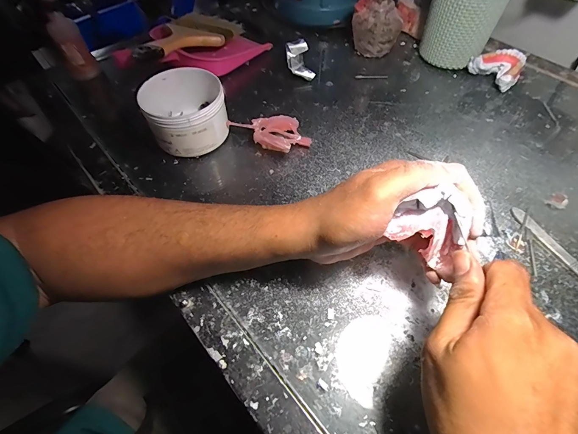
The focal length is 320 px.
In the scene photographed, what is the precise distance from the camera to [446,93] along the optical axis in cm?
44.5

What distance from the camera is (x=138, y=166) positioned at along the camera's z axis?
0.38m

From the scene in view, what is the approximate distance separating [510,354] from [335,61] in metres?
0.47

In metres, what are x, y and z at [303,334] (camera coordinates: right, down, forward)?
(0.012, 0.097, 0.263)

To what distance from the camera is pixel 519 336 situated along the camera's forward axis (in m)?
0.15

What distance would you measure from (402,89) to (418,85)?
2.5 centimetres

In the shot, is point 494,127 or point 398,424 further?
point 494,127

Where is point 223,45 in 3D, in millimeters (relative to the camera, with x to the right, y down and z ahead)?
(-102, -266, 492)

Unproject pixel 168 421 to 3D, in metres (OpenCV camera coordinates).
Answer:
(-0.163, 0.276, 0.430)

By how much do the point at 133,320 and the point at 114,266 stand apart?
923mm

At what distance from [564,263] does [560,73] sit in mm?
343

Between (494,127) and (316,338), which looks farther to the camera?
(494,127)

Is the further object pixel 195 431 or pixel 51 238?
pixel 195 431

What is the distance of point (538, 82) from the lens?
1.501 ft

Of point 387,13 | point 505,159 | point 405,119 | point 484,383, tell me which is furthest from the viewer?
point 387,13

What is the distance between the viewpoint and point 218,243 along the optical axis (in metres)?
0.24

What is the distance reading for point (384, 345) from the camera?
0.26m

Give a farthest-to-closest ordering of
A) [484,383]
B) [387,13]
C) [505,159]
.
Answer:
[387,13] → [505,159] → [484,383]

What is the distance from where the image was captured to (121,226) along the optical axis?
0.799 ft

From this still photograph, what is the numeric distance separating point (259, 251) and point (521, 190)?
30.1 centimetres

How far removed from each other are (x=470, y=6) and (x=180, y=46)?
1.261ft

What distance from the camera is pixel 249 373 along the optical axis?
0.817ft

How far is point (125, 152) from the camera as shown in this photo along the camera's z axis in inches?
16.03
